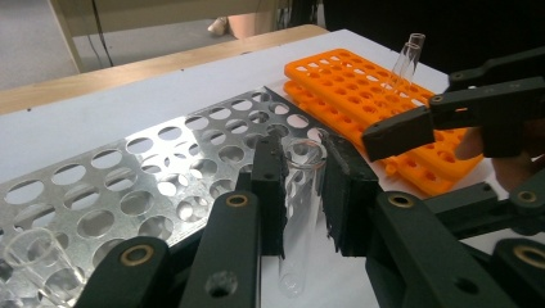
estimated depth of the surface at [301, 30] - 65 cm.
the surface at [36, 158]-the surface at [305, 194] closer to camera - The surface at [305, 194].
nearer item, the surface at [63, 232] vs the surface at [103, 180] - The surface at [63, 232].
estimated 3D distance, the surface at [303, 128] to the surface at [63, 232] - 17 cm.
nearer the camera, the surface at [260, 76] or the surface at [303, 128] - The surface at [303, 128].
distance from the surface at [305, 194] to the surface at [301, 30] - 63 cm.
